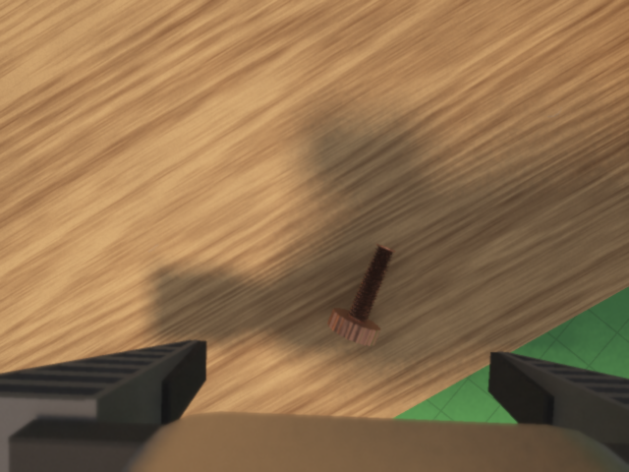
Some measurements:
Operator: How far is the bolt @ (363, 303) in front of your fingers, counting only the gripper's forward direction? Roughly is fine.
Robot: 2 centimeters
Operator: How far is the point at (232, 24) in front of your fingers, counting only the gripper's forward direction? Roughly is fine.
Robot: 4 centimeters
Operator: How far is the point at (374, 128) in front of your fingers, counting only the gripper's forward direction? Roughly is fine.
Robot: 4 centimeters
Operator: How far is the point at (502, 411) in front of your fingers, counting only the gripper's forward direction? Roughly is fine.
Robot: 4 centimeters
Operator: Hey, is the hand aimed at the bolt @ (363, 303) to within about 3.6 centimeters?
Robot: Yes
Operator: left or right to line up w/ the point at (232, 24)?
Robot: Left
